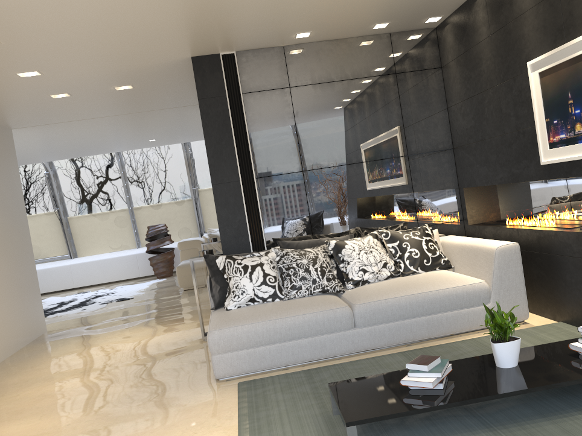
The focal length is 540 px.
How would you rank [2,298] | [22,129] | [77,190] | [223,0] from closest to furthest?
[223,0] → [2,298] → [22,129] → [77,190]

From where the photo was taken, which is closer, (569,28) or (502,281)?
(569,28)

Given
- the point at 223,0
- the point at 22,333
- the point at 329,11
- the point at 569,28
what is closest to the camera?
the point at 569,28

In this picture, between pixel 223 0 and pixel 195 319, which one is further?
pixel 195 319

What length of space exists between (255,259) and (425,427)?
7.77 ft

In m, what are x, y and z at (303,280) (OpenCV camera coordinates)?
(0.11, 0.55, 4.69)

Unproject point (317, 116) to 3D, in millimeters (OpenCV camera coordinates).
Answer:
(274, -1057, 5585)

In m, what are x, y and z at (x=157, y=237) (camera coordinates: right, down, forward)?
(-3.16, 0.47, 12.66)

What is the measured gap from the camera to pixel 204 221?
43.8 ft

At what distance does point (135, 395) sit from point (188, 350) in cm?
116

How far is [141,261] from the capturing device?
1280cm

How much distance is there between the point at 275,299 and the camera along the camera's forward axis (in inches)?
184

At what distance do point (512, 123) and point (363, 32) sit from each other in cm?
184

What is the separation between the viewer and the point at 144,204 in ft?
42.8

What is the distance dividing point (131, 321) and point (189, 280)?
223 centimetres

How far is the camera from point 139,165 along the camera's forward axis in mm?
12767

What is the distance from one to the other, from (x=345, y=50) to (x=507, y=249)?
2.65m

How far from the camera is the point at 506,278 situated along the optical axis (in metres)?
4.37

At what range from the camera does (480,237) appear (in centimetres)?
545

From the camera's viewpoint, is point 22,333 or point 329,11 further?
point 22,333

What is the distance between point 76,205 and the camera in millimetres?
12804

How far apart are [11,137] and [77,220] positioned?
18.4 feet

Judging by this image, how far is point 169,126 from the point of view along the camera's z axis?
30.6ft
